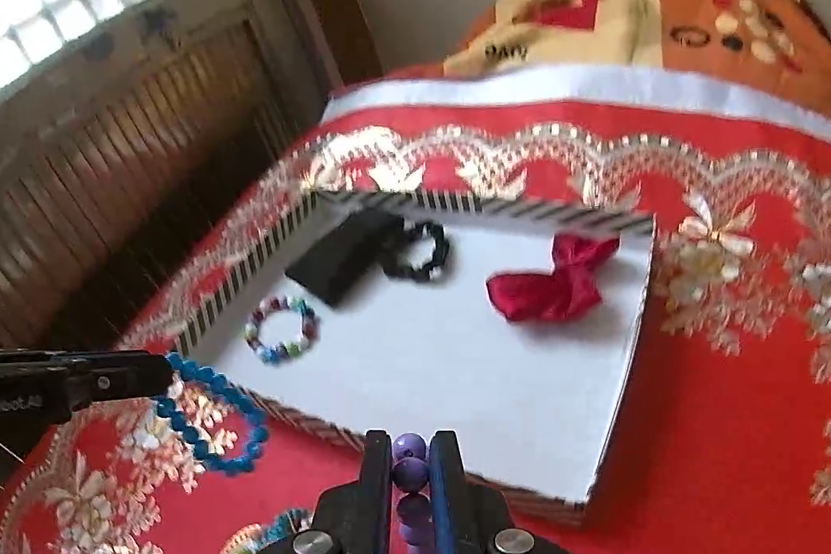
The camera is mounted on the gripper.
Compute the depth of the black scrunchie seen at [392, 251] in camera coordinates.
Roughly 41.6 centimetres.
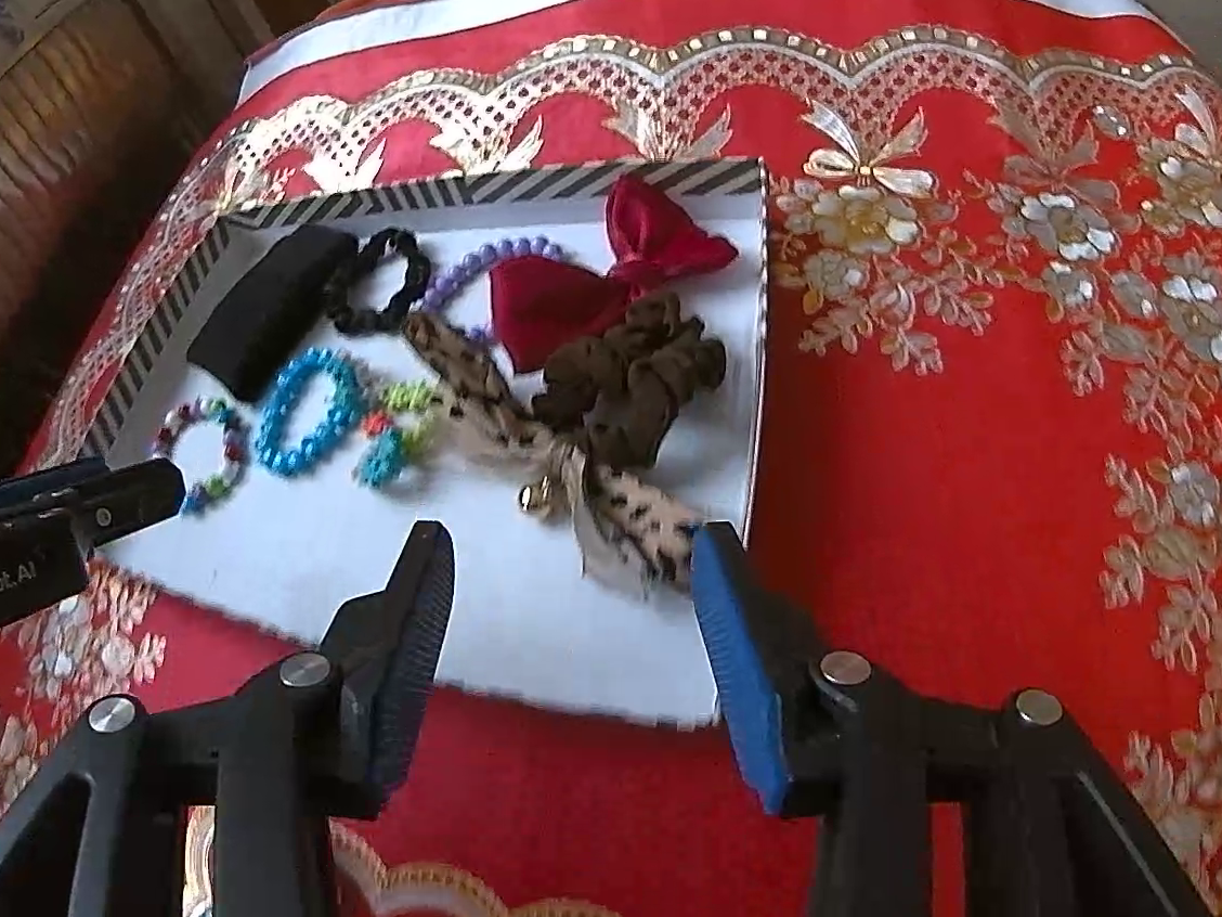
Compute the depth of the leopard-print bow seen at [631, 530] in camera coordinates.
Roughly 19.2 centimetres.
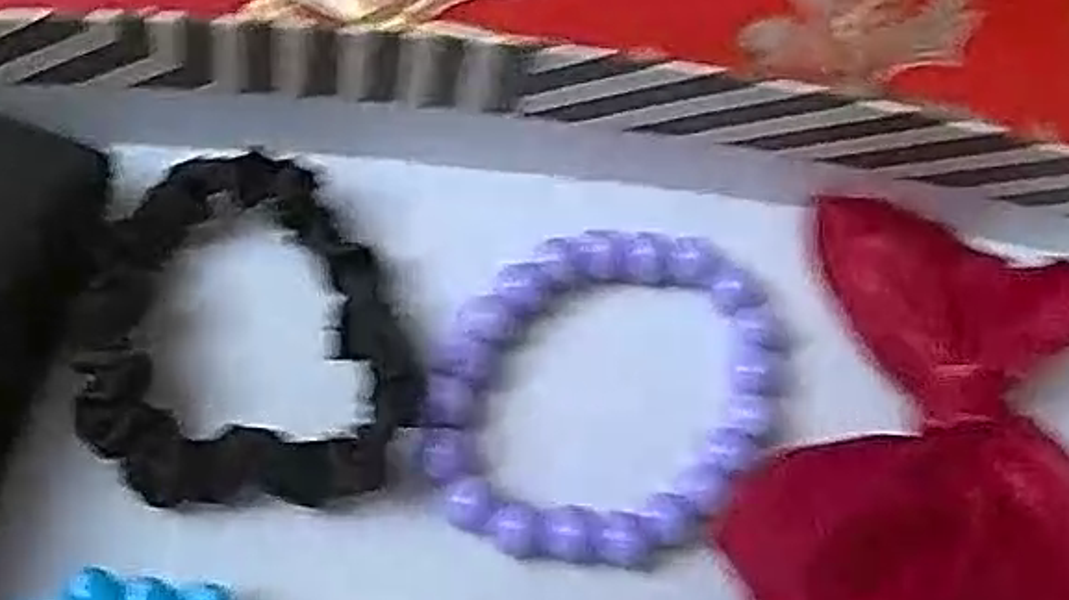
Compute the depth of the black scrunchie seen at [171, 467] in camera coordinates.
Roughly 18.2 centimetres.
